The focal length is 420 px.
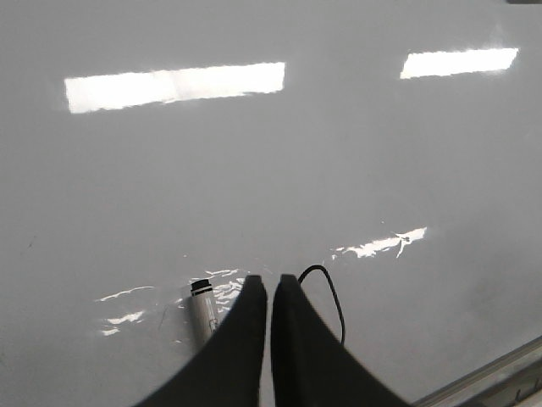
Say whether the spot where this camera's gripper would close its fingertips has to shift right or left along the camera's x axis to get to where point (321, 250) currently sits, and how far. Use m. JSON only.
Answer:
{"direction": "right", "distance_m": 0.044}

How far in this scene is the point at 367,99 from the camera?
0.429 metres

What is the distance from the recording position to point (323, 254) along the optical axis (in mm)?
365

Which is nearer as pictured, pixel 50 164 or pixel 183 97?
pixel 50 164

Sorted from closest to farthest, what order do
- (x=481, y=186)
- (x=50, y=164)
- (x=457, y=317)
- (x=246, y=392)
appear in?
(x=246, y=392)
(x=50, y=164)
(x=457, y=317)
(x=481, y=186)

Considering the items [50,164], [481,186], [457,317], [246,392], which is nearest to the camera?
[246,392]

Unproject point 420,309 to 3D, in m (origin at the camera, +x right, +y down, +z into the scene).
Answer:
(0.137, 0.113, 0.386)

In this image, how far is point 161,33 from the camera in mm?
359

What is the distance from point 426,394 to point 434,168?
0.217 meters

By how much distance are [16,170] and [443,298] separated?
14.80 inches

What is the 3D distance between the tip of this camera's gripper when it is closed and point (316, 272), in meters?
0.248

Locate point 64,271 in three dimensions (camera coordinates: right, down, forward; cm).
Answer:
(-14.3, 5.9, 29.2)

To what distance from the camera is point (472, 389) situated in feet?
1.241

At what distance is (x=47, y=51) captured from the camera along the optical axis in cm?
32.2

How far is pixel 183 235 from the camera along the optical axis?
327 mm

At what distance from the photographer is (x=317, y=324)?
88 mm

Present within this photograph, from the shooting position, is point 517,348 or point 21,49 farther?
point 517,348

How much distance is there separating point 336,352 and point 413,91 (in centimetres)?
42.0

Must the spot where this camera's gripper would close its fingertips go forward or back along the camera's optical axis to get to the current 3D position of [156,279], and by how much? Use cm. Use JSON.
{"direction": "forward", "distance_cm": 19.3}

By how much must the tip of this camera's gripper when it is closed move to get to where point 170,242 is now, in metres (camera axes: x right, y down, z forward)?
(-0.077, 0.010, 0.206)

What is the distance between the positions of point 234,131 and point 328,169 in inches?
3.78

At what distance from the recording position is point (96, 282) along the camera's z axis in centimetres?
29.6

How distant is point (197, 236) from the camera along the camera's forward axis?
330mm

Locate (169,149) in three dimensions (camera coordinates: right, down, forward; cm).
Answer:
(-8.3, -3.0, 34.4)

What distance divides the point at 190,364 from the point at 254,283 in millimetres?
38

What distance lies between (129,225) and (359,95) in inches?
10.08
